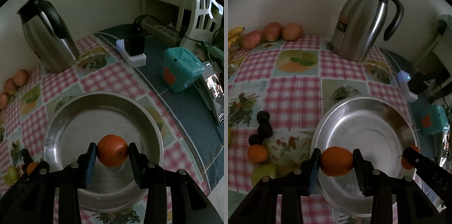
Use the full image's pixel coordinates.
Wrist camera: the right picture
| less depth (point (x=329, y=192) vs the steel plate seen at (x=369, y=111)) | point (x=329, y=192) |
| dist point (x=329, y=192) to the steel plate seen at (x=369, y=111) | 177 millimetres |
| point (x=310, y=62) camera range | 263 millimetres |
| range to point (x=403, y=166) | 135 millimetres |
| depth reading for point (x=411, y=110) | 298 millimetres |
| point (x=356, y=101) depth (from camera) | 209 millimetres |
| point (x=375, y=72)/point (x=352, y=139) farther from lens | point (x=375, y=72) |
